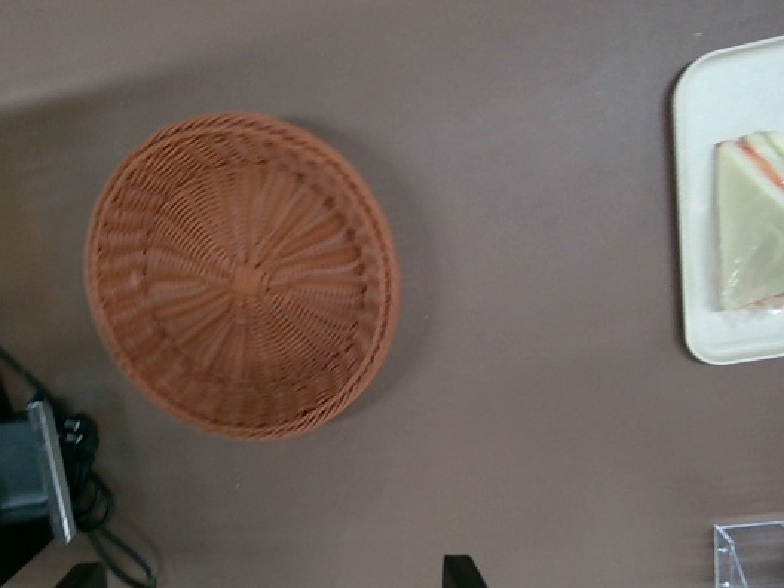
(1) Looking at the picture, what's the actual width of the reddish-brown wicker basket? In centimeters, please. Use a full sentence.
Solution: The real-world width of the reddish-brown wicker basket is close to 28.8 centimetres.
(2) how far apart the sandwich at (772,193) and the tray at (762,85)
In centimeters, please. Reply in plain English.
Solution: Straight-line distance, the sandwich at (772,193) to the tray at (762,85): 8.7 centimetres.
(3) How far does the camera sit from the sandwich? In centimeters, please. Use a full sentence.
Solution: In this image, the depth of the sandwich is roughly 48.3 centimetres.
